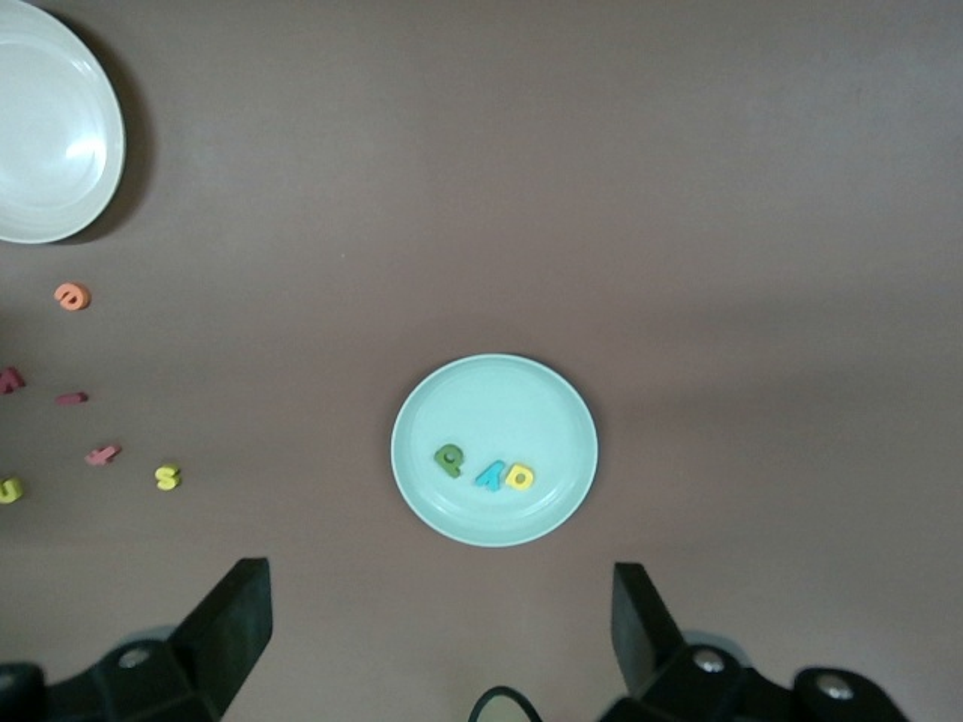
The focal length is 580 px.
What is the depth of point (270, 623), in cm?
15.1
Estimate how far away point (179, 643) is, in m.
0.113
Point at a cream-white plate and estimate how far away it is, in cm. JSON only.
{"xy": [62, 124], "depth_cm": 51.5}
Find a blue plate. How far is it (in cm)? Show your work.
Location: (492, 439)
Edge pixels: (391, 451), (596, 451)
Size in the image = 596 − 391 = 205 px
Actual size ≈ 19.8 cm
Distance = focal length × actual size ÷ size in the image = 580 × 19.8 ÷ 205 = 56.0 cm
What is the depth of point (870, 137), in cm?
50.1
